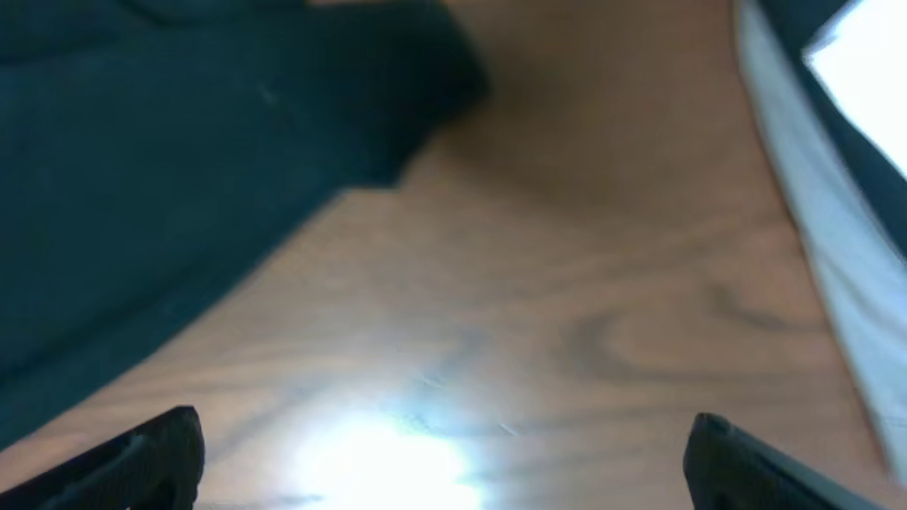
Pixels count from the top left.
Measured at the fingertips, my distance to the dark cloth at pixel (167, 130) is 24.8 centimetres.
